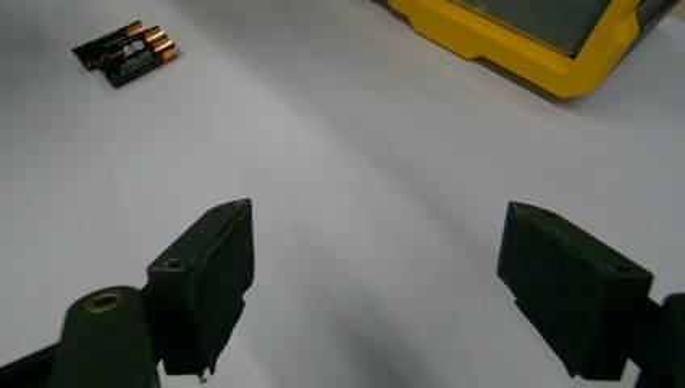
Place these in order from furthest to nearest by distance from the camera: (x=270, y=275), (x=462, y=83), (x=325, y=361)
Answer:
(x=462, y=83), (x=270, y=275), (x=325, y=361)

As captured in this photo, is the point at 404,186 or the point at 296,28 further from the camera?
the point at 296,28

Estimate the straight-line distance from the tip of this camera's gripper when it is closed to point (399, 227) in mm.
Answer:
62

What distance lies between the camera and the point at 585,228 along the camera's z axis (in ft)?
0.554

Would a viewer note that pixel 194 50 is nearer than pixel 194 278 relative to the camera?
No

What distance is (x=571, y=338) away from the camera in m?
0.073

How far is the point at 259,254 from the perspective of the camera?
0.537 ft

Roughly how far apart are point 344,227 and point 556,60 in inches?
6.37

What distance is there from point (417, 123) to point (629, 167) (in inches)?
4.58

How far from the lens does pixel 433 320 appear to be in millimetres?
145

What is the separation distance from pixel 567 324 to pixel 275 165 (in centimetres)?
15.2

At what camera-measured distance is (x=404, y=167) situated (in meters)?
0.191

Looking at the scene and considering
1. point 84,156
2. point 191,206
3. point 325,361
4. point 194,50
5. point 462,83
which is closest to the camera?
point 325,361

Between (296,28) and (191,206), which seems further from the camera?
(296,28)

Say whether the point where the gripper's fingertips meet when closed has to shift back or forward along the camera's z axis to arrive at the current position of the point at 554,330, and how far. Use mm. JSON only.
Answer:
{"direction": "back", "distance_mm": 35}

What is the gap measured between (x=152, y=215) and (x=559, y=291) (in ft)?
0.574

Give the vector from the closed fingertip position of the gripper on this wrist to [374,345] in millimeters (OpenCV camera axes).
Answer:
(4, 54, 28)

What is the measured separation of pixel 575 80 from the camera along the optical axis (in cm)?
20.0

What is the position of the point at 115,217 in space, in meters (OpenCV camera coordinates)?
(-0.114, 0.012, 0.176)

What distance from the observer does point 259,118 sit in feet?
0.703

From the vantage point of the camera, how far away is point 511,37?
0.719ft

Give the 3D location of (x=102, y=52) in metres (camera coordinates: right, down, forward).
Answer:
(-0.159, -0.094, 0.232)

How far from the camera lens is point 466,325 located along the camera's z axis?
0.144 m

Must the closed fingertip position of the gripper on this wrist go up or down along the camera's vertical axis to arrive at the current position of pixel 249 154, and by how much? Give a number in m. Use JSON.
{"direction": "up", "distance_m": 0.029}

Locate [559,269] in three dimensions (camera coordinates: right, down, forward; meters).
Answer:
(0.047, 0.016, 0.076)

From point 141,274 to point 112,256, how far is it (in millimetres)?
19
